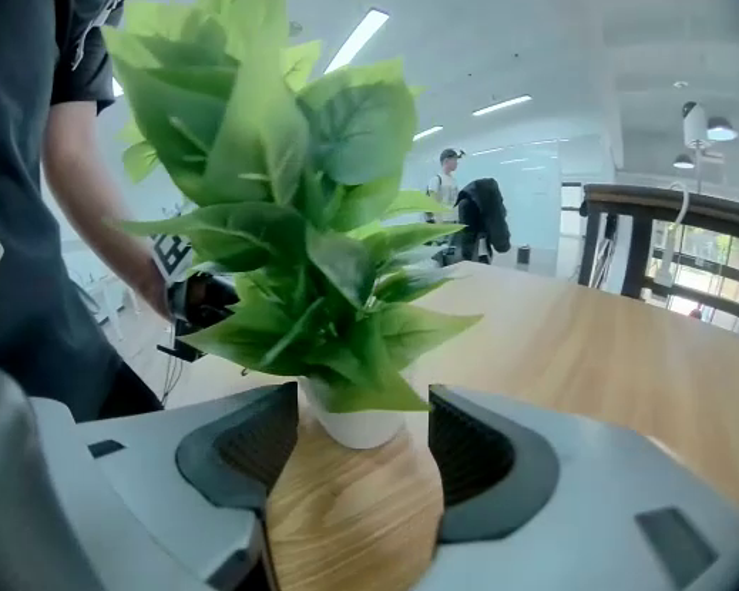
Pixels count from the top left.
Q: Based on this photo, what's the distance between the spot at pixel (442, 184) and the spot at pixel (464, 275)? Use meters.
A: Close to 2.00 m.
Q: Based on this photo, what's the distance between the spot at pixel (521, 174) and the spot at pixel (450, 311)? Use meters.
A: Close to 5.16 m.
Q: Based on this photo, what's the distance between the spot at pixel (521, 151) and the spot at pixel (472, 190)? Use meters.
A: Close to 3.75 m.
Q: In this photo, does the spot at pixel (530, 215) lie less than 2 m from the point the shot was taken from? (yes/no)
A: no
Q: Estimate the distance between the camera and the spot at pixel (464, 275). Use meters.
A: I'd estimate 0.63 m.
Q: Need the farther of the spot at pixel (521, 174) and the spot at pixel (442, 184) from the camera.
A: My answer is the spot at pixel (521, 174).
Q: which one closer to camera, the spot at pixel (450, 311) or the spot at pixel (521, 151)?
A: It looks like the spot at pixel (450, 311) is nearer.
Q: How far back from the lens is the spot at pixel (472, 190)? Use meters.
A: Around 1.55 m.
